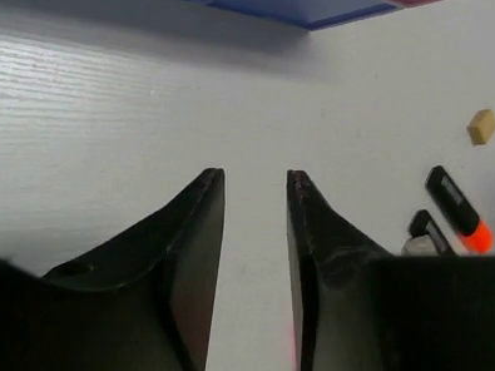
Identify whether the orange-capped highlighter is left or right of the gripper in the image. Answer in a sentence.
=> To grasp the orange-capped highlighter, the jaws have to slide right.
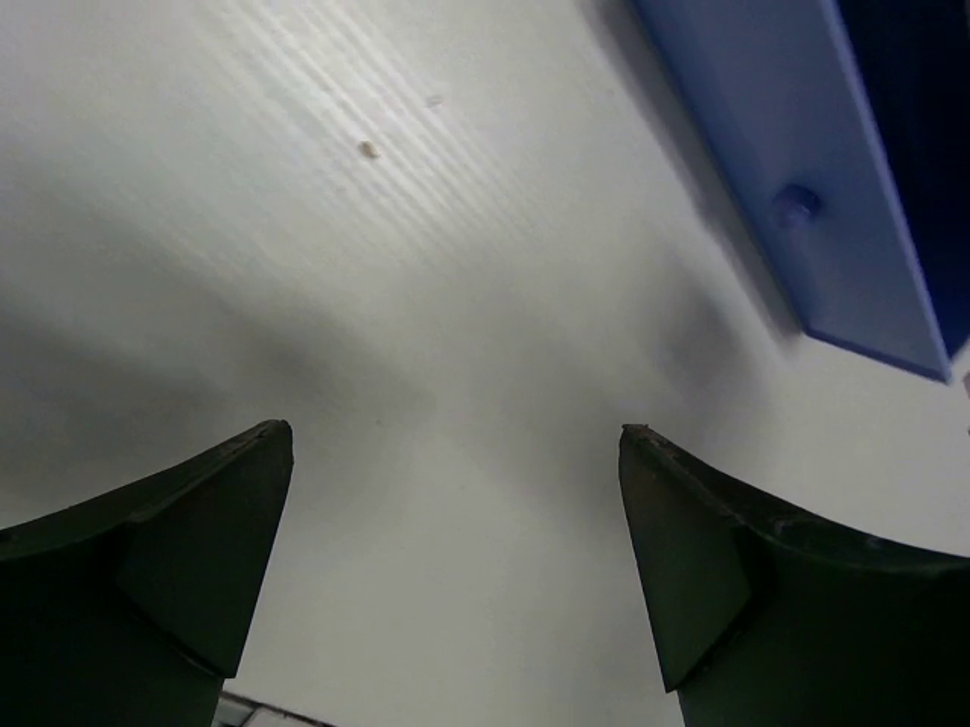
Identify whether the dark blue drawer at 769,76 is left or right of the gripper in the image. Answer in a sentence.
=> To grasp the dark blue drawer, the jaws have to slide right.
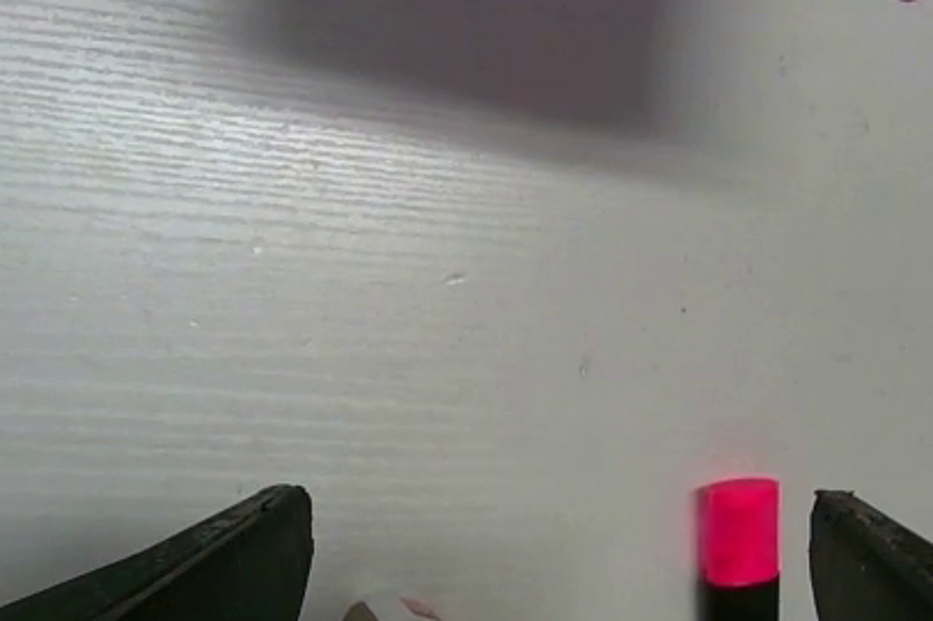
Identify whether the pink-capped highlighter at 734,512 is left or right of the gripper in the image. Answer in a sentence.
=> To grasp the pink-capped highlighter at 734,512, the jaws have to slide right.
